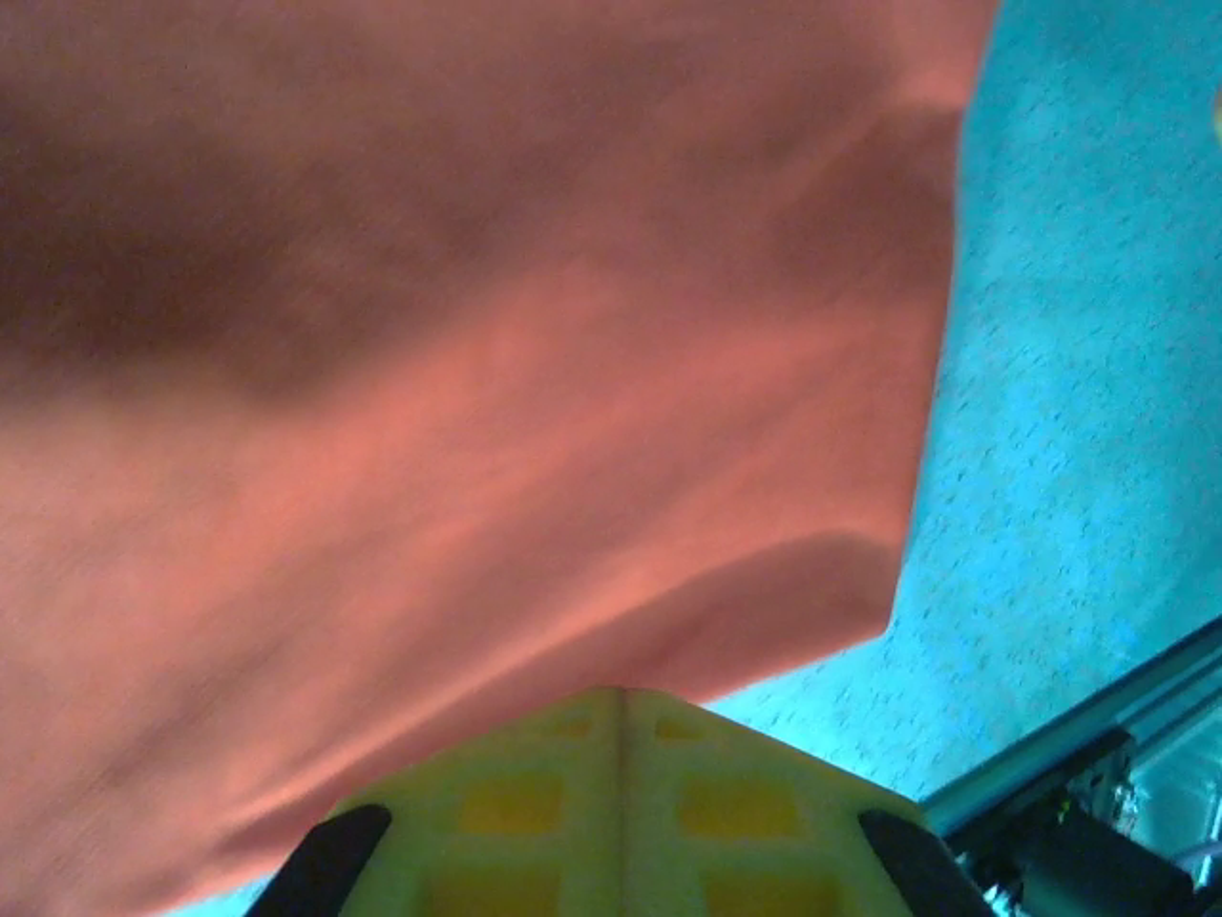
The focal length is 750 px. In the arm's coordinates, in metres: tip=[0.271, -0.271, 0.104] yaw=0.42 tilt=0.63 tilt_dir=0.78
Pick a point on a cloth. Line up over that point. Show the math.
Cloth: pixel (468, 354)
Where the gripper would land: (395, 524)
Offset right in the image ≈ 0.017 m
Offset up in the image ≈ 0.036 m
Image right, in the arm's axes = (cos(yaw), sin(yaw)) = (cos(0.42), sin(0.42)) = (0.913, 0.408)
Image up, in the arm's axes = (-sin(yaw), cos(yaw)) = (-0.408, 0.913)
Move = offset right × image right + offset up × image up = 0.017 × (0.913, 0.408) + 0.036 × (-0.408, 0.913) = (0.001, 0.040) m
Target = tip + move = (0.271, -0.271) + (0.001, 0.040) = (0.272, -0.231) m
Length of the move = √(0.001² + 0.040²) = 0.040 m
Lined up already (within 0.02 m)? 0.040 ≥ 0.02, so no
